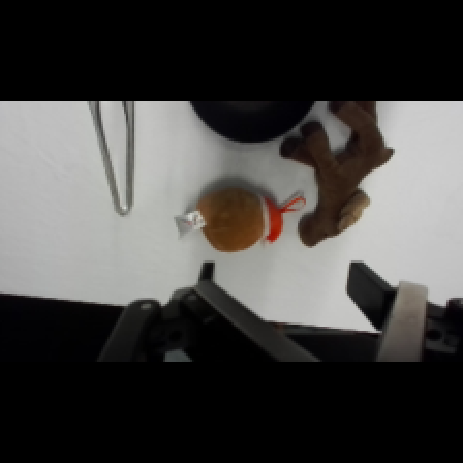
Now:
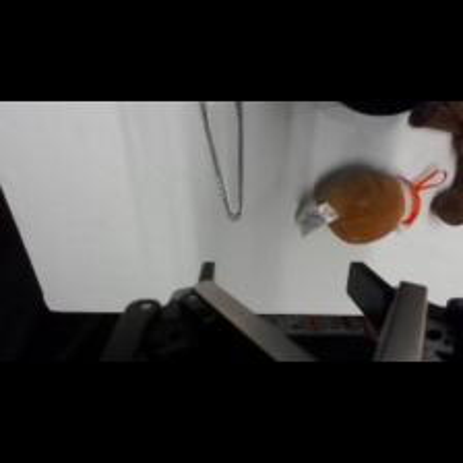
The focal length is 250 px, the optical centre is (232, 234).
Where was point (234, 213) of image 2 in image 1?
[124, 210]
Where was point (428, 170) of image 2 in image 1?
[295, 196]
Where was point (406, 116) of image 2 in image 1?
[277, 147]
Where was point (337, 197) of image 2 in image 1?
[206, 207]
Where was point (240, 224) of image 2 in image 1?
[130, 220]
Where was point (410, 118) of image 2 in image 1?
[280, 149]
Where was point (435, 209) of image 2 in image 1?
[299, 230]
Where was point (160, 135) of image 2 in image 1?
[51, 122]
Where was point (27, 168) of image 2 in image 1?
out of view
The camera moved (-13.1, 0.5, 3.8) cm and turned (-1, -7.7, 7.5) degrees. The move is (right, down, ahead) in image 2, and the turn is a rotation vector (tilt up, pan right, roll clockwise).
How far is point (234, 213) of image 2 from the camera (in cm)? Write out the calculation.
In image 1: (124, 210)
Lens distortion: small
Corrected for the turn = (124, 210) rotated by (1, 7.7, -7.5) degrees = (159, 218)
Disparity in x = 159 - 234 = -75 px
Pixels from centre = 159 - 232 = -73 px
Depth = (focal length · move right - pixels from centre · move ahead) / disparity = (250 · (-13.1) - (-73) · 3.8) / (-75) = (-3275 - (-277.4)) / (-75) = -2997.6 / (-75) = 40.0 cm
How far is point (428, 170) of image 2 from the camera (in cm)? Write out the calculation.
In image 1: (295, 196)
Lens distortion: small
Corrected for the turn = (295, 196) rotated by (1, 7.7, -7.5) degrees = (326, 179)
Disparity in x = 326 - 428 = -102 px
Pixels from centre = 326 - 232 = 94 px
Depth = (focal length · move right - pixels from centre · move ahead) / disparity = (250 · (-13.1) - 94 · 3.8) / (-102) = (-3275 - 357.2) / (-102) = -3632.2 / (-102) = 35.6 cm
